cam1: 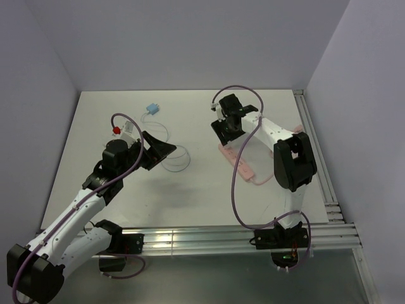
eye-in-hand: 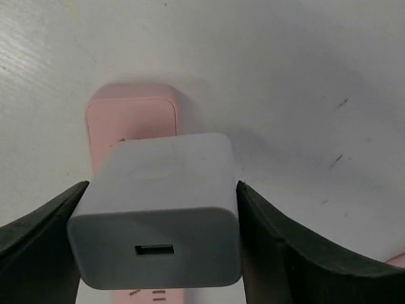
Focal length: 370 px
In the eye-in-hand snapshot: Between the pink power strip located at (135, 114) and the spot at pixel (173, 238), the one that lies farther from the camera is the pink power strip located at (135, 114).
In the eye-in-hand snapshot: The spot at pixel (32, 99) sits 18.7 cm from the camera.
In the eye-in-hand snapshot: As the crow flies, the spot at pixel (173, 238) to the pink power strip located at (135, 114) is 7.5 cm.
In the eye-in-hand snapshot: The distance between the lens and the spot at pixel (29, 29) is 17.1 cm.
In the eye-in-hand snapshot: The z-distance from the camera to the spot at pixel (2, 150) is 19.7 cm.
